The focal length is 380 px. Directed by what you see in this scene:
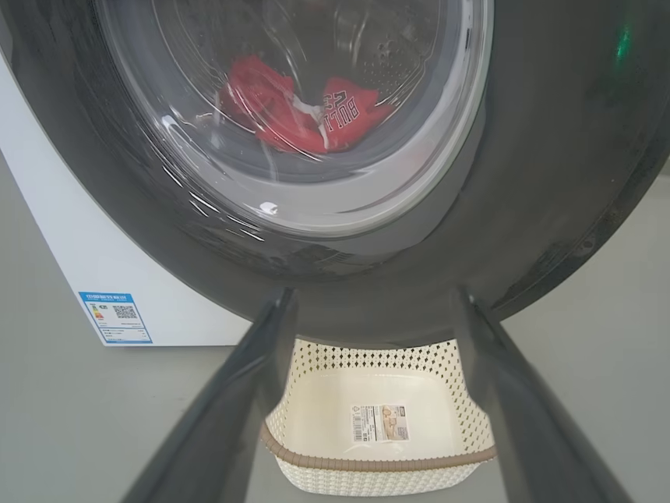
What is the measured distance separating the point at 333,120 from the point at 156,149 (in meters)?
0.20

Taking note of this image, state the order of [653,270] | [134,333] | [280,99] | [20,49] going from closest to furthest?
[20,49] < [280,99] < [134,333] < [653,270]

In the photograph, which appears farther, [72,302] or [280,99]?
[72,302]

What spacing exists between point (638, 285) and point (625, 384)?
1.069 ft

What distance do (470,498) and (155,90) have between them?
1.961ft

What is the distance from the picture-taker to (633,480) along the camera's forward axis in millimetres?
470

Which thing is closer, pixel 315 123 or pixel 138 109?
pixel 138 109

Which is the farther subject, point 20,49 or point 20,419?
point 20,419

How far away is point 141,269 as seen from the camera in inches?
19.98

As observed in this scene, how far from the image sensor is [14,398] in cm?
56.0

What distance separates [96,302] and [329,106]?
41.0 cm

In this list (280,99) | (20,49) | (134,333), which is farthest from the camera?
(134,333)

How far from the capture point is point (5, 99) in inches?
14.87

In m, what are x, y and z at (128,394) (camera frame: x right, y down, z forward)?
(-0.298, 0.209, 0.569)

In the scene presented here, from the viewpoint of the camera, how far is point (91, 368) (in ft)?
1.98

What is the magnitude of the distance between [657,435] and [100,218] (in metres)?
0.84

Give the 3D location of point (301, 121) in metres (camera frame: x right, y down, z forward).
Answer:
(-0.040, -0.159, 0.477)

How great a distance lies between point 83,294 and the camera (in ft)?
1.76

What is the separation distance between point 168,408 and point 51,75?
43.0 centimetres

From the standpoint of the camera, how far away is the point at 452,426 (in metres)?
0.53

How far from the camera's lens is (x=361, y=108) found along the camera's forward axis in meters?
0.46

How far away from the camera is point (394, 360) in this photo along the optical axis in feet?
1.92

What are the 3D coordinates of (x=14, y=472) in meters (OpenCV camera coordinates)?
(-0.397, 0.273, 0.481)
